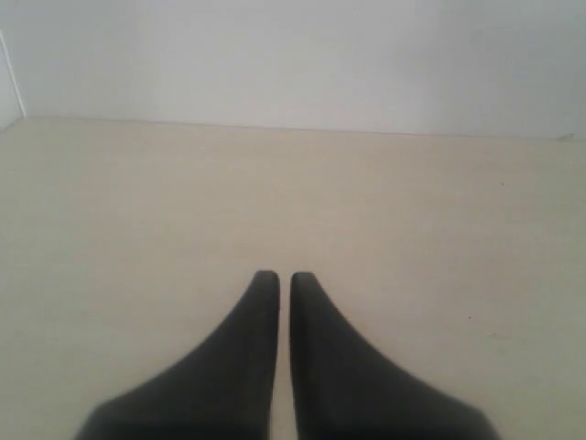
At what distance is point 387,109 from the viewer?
2.120 feet

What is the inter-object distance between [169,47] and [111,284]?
35.2cm

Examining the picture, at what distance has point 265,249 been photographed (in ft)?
1.41

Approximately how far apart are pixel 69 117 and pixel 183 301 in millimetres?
445

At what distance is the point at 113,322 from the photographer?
352 mm

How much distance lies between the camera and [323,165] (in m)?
0.58

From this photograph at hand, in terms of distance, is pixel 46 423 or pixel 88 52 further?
pixel 88 52

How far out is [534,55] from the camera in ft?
1.96

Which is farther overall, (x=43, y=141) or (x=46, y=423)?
(x=43, y=141)

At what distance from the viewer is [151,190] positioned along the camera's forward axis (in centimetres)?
52.1

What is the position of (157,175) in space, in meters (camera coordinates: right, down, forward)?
(-0.162, -0.029, 0.550)

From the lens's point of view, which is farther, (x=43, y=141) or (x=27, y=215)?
(x=43, y=141)

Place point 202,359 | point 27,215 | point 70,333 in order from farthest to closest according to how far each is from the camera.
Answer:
point 27,215 > point 70,333 > point 202,359

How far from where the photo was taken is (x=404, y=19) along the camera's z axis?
0.57m

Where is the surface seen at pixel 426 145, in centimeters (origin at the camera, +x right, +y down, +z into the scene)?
(19.2, -7.7, 64.2)

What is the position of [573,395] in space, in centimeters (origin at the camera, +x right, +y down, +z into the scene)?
(19.0, 13.2, 30.5)

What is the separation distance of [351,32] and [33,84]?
0.45m

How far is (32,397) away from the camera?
0.976 feet

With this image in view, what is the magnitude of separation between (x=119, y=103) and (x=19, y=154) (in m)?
0.15

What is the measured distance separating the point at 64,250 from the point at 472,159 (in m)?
0.50

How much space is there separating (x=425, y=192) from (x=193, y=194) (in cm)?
26.8

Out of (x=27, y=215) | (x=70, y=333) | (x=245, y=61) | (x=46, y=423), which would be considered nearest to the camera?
(x=46, y=423)

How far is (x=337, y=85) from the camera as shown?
62.8 cm
